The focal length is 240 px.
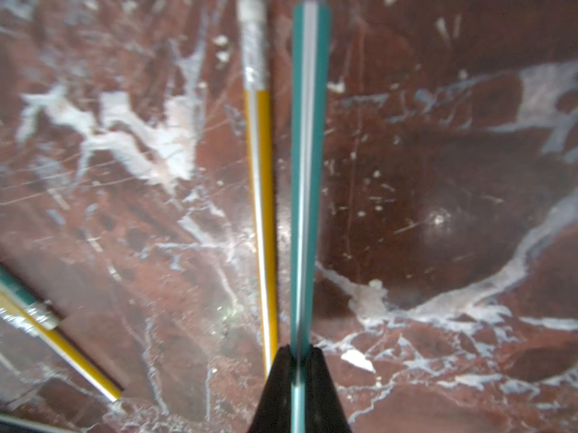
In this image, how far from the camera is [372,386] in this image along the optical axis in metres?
0.118

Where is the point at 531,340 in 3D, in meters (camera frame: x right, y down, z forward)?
(0.089, 0.042, 0.085)

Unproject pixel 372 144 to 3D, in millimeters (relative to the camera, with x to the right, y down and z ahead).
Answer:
(25, -20, 71)

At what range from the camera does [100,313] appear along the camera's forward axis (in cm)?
15.3

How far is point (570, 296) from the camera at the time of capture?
0.075 meters

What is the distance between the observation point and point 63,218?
12.3 centimetres

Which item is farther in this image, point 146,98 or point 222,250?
point 222,250

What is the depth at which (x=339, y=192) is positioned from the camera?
0.081 m

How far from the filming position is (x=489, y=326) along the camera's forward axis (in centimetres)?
8.7

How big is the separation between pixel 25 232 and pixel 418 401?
218mm

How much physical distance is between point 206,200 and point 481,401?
0.143 meters

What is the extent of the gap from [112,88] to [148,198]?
38 mm

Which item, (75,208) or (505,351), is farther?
(75,208)

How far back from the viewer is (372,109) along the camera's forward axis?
6.8 cm

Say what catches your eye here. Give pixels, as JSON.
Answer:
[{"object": "teal pencil", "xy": [306, 169]}]

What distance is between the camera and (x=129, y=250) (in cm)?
12.0

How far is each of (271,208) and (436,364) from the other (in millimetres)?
94

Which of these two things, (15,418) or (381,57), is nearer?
(381,57)
